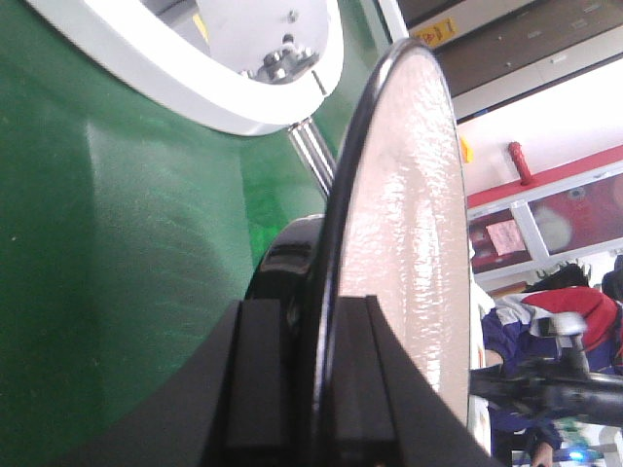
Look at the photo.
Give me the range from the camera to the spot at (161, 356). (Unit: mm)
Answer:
302
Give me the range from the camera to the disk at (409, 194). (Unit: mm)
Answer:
210
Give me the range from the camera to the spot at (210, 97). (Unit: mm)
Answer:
373
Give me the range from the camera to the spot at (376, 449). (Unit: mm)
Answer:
73
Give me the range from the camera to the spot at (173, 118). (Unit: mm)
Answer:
379
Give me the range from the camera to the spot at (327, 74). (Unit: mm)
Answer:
591
